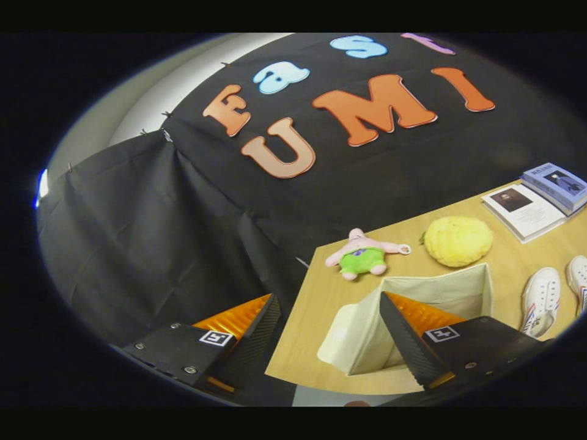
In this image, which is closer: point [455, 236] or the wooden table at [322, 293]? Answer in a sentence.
Point [455, 236] is nearer the lens.
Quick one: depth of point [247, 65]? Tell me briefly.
Somewhere near 51.7 cm.
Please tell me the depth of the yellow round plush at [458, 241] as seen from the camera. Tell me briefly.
About 30.4 cm from the camera.
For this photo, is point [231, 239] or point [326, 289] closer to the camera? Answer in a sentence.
It looks like point [326, 289] is nearer.
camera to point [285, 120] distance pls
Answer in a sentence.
It's roughly 62.9 cm from the lens.
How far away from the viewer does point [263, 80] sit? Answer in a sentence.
The depth is 54.6 cm.
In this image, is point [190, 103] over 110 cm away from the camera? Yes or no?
no
